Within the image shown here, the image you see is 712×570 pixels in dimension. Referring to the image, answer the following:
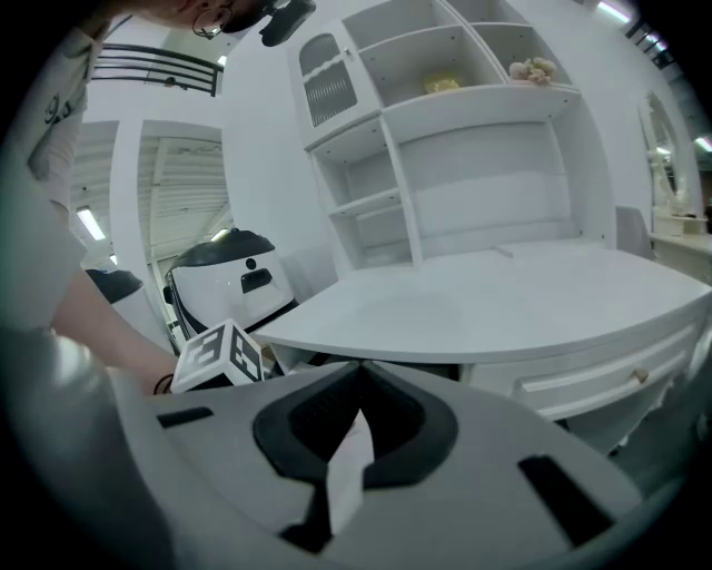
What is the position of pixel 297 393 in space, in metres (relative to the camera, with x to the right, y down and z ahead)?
(-0.029, 0.051, 0.066)

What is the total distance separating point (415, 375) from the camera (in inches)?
3.24

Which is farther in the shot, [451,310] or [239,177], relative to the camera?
[239,177]

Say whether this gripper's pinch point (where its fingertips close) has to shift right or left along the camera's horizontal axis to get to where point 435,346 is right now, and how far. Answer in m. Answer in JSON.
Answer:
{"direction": "right", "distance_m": 0.092}

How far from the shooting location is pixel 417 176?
0.60 metres

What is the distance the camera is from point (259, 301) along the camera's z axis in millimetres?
682

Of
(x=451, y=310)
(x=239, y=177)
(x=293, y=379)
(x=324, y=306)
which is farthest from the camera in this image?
(x=239, y=177)

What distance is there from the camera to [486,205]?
20.61 inches

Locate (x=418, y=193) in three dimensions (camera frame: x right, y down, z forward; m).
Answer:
(0.243, -0.369, 0.618)

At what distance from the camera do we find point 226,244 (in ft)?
1.92

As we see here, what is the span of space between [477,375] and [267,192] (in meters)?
1.30

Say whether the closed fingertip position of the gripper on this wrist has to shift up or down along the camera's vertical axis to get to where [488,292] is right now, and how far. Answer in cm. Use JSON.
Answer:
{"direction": "up", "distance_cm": 3.7}

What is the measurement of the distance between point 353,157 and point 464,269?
2.007 ft

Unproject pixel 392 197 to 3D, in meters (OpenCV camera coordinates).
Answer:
(0.104, -0.273, 0.496)

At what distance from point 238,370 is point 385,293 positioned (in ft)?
1.04

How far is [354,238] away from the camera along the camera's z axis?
27.96 inches

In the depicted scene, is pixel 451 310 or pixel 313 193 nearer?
pixel 451 310

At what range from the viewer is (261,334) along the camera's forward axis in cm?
30.5

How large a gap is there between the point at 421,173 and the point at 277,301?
0.87 metres

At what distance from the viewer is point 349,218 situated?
68.9cm

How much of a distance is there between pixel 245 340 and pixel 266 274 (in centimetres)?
66.8

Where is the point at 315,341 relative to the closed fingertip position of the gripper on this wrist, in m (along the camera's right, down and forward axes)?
(-0.061, 0.037, 0.138)

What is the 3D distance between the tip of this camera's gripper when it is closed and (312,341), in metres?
0.16

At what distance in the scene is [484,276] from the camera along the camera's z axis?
327 mm

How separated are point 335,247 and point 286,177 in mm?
660

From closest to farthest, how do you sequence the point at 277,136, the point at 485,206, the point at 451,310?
the point at 451,310, the point at 485,206, the point at 277,136
